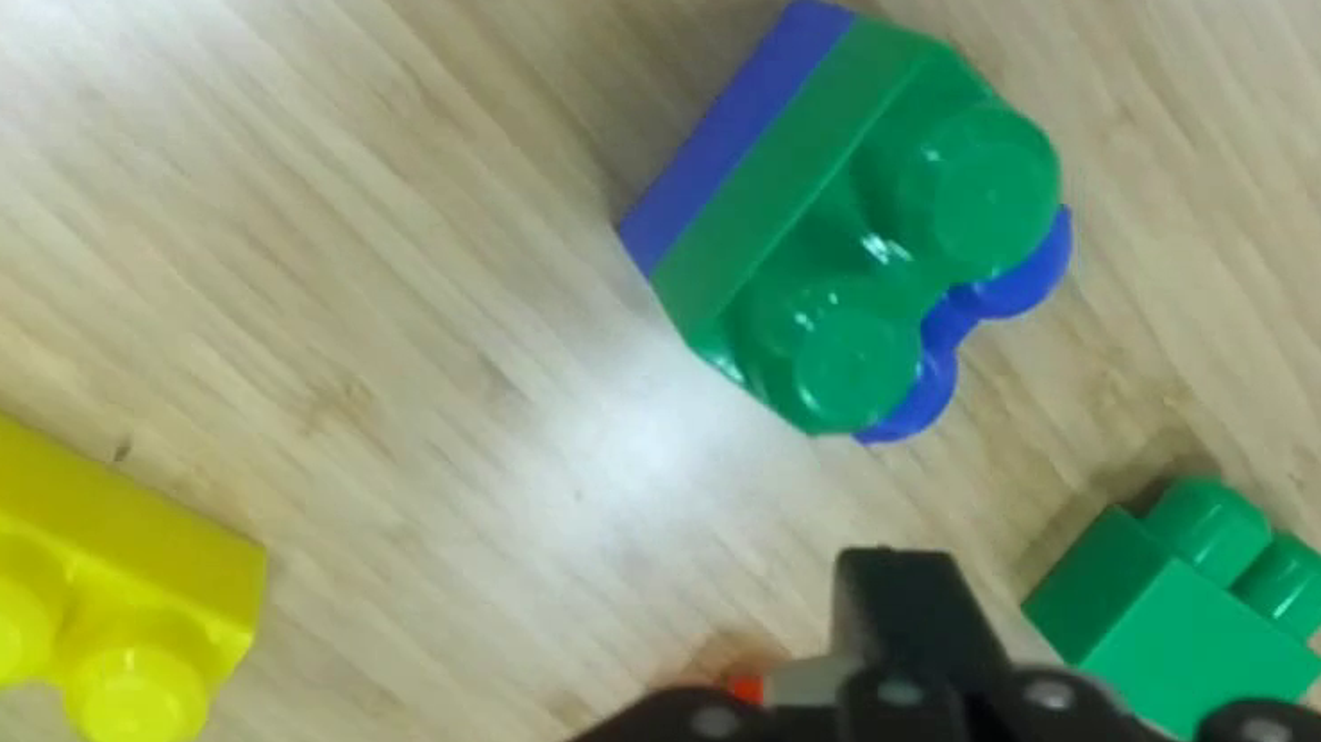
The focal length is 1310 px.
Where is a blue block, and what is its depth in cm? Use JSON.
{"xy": [792, 49], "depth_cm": 25.7}
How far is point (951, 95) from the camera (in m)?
0.214
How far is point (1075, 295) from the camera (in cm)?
31.7
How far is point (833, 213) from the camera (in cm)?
22.0
